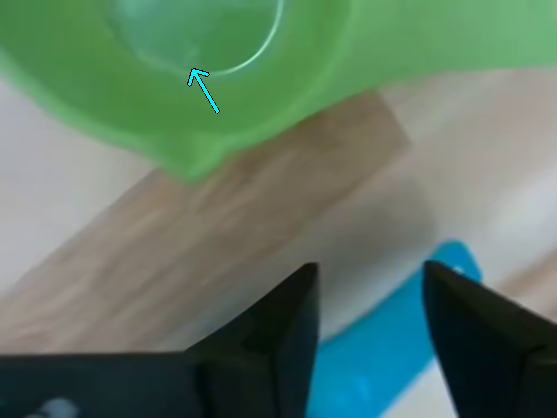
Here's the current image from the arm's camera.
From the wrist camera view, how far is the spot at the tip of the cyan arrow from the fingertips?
approx. 7.8 cm
